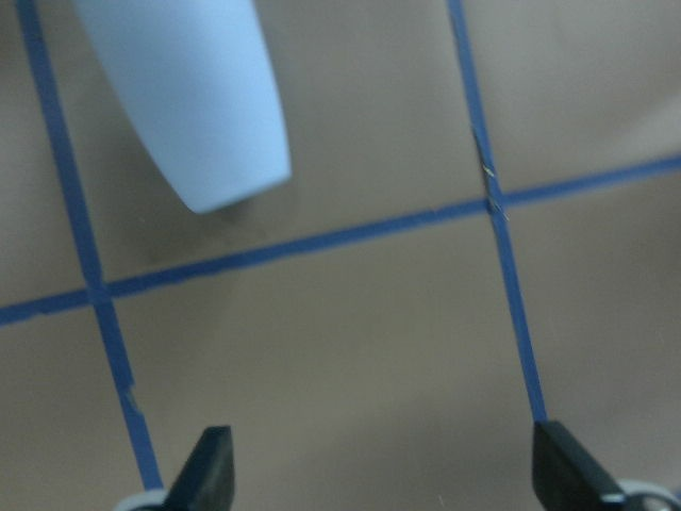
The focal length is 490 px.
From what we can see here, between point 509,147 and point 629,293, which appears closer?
point 509,147

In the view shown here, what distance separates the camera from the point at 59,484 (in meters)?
0.266

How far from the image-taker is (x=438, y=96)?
0.312m

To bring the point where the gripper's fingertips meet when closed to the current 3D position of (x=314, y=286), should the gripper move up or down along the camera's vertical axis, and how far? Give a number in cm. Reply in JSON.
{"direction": "up", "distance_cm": 4.0}

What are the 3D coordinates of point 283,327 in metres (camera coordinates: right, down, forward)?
(-0.034, 0.041, 0.292)

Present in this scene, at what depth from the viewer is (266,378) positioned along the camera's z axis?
0.952 ft

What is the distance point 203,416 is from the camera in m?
0.283

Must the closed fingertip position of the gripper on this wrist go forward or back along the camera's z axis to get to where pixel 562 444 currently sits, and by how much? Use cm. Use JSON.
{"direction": "back", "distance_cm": 3.2}

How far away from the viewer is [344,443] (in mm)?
301

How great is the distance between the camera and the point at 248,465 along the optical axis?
0.289 meters

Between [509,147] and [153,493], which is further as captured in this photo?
[509,147]

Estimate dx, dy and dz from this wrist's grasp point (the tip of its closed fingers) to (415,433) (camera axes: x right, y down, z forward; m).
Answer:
(0.034, 0.054, 0.151)

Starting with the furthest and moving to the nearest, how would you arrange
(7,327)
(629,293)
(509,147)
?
(629,293), (509,147), (7,327)

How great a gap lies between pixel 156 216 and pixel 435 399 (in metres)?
0.202

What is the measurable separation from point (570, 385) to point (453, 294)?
10.8 centimetres

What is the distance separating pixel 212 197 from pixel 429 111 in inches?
5.79

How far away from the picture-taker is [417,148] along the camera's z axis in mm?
309

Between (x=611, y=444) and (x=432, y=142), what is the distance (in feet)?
0.802

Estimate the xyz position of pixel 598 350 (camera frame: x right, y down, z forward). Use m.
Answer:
(0.178, 0.065, 0.341)

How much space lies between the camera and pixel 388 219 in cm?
30.6

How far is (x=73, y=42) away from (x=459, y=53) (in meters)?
0.225

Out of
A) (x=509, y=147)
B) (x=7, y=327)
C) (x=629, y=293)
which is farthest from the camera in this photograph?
(x=629, y=293)

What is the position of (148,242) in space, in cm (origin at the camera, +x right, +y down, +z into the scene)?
(-10.7, -0.8, 27.4)

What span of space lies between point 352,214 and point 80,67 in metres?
0.170

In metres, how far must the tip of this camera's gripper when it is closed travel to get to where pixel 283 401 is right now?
0.143

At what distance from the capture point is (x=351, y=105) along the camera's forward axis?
0.982ft

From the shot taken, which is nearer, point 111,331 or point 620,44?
point 111,331
